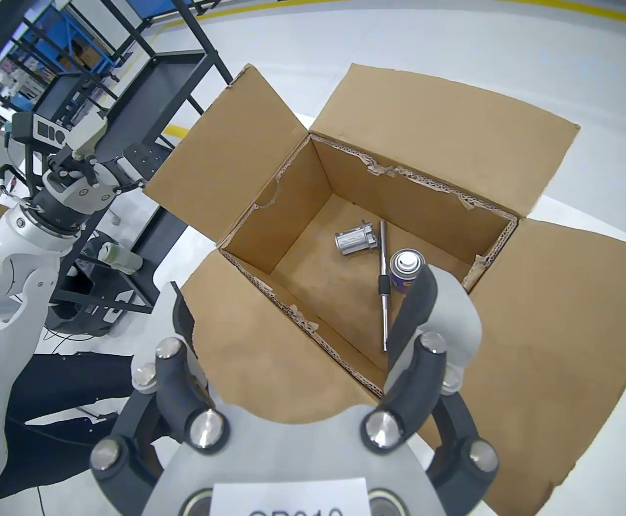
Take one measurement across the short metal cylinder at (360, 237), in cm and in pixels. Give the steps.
Physical size ≈ 6.8 cm
Edge pixels: (337, 247), (374, 233)
Apparent size = sqrt((374 - 337)^2 + (247 - 233)^2) = 40 px
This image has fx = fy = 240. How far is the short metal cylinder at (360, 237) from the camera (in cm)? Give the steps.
Depth = focal length * physical size / apparent size = 240 * 6.8 / 40 = 40.8 cm
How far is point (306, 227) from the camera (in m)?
0.501
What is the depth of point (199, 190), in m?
0.334
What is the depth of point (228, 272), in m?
0.334
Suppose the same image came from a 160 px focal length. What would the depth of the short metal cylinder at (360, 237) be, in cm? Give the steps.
Depth = focal length * physical size / apparent size = 160 * 6.8 / 40 = 27.2 cm
